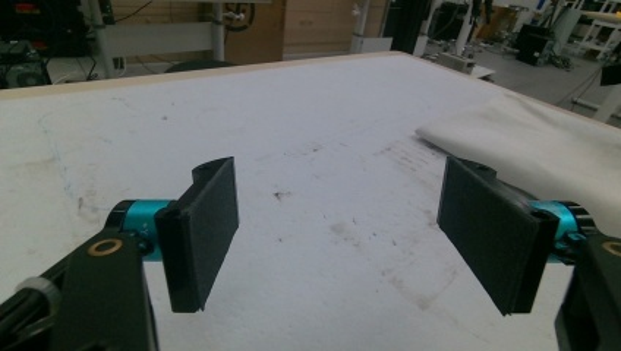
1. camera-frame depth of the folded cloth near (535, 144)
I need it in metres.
about 0.341 m
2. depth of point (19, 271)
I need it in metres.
about 0.160 m
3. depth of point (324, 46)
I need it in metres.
about 2.731 m
